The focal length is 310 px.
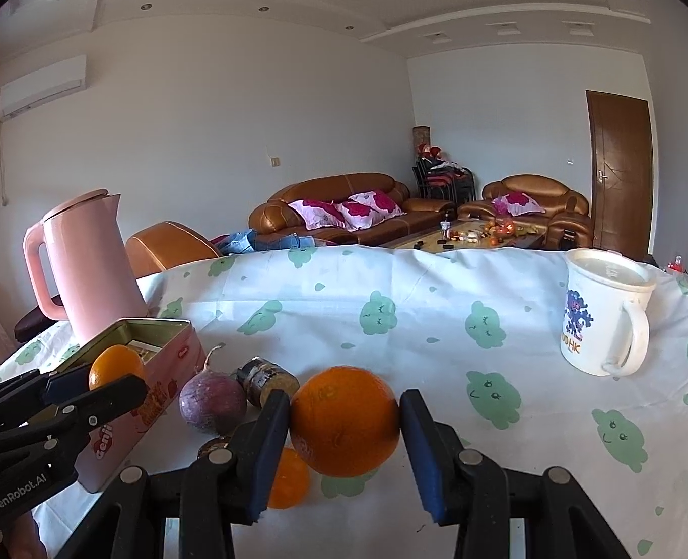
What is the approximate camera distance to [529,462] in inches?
5.71

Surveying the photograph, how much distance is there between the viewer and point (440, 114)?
3910 millimetres

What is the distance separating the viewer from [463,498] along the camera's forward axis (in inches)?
2.27

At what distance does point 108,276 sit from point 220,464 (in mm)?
419

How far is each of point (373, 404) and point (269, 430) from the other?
0.039 m

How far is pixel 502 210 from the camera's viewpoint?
9.625 ft

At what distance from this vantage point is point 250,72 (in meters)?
2.457

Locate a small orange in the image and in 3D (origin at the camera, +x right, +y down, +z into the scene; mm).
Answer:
(288,480), at (-30, 107, 139)

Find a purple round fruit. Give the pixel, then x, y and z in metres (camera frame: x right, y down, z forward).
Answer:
(212, 404), at (-0.090, 0.083, 0.185)

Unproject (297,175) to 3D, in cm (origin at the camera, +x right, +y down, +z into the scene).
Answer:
(-47.4, -108.3, 305.2)

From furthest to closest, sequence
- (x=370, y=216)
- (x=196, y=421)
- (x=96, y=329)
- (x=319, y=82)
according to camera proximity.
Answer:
(x=319, y=82)
(x=370, y=216)
(x=96, y=329)
(x=196, y=421)

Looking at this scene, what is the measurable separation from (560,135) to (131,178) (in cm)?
454.9

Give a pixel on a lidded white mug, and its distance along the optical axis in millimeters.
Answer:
[600,313], 188 millimeters

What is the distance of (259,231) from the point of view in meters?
2.594

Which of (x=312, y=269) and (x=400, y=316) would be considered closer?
(x=400, y=316)

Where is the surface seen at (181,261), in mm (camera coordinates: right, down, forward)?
(-707, -95, 1220)

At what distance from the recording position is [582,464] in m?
0.129

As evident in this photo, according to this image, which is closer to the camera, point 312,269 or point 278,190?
point 312,269

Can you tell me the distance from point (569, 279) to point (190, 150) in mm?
2778

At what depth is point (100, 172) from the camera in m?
1.753
